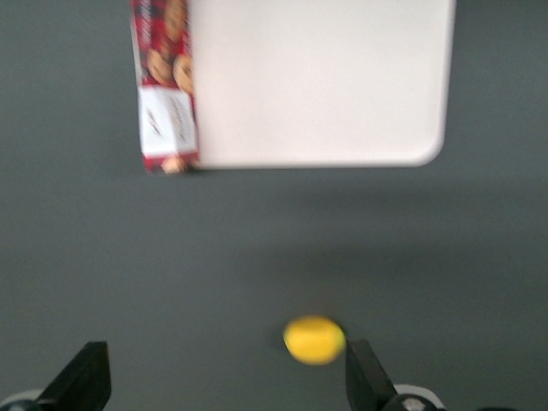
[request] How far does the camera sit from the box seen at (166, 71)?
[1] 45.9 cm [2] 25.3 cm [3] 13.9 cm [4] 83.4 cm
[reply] 1
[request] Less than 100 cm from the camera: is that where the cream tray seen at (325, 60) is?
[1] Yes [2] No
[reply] 1
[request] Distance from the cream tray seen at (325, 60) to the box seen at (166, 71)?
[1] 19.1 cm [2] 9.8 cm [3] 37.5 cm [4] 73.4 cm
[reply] 1
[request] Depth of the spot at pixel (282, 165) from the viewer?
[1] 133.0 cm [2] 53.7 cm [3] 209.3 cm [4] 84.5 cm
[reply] 2
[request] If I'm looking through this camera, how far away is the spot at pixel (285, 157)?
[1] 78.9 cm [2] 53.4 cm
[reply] 2
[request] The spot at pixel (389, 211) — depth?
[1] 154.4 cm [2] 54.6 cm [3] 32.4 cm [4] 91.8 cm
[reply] 2
